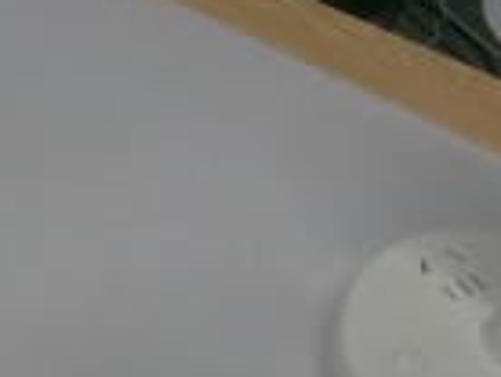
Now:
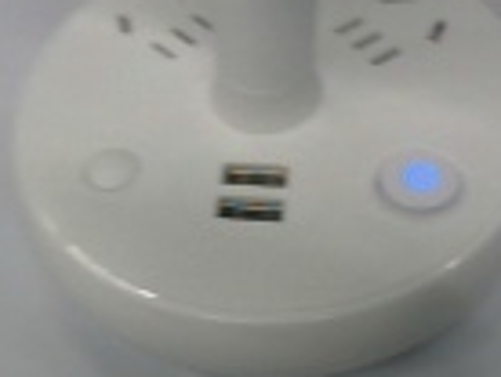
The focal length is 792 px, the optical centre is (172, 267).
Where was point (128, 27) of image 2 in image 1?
[426, 269]
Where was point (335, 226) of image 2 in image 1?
out of view
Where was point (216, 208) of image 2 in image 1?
out of view
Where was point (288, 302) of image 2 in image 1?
out of view
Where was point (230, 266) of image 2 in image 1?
out of view
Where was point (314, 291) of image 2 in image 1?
out of view
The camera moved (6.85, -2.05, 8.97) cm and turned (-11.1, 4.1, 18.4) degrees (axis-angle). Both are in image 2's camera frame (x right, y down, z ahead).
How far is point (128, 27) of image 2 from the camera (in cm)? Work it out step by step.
In image 1: (426, 269)
Lens distortion: small
Corrected for the turn = (426, 269) rotated by (11.1, -4.1, -18.4) degrees = (335, 45)
Shift in x = 335 − 128 = 207 px
Pixels from centre = 335 − 172 = 163 px
Depth = (focal length × move right − pixels from centre × move ahead) ÷ shift = (792 × 6.85 − 163 × 8.97) ÷ 207 = (5425.2 − 1462.11) ÷ 207 = 3963.09 ÷ 207 = 19.1 cm
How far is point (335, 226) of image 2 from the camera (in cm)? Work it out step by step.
In image 1: out of view, so can't triangulate
Depth by eye ≈ 15.5 cm
